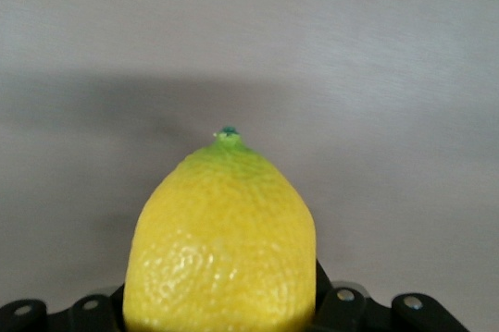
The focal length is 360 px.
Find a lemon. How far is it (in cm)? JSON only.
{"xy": [222, 265], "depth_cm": 9.6}
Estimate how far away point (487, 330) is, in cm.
21.5
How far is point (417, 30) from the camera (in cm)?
19.3
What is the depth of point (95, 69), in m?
0.198
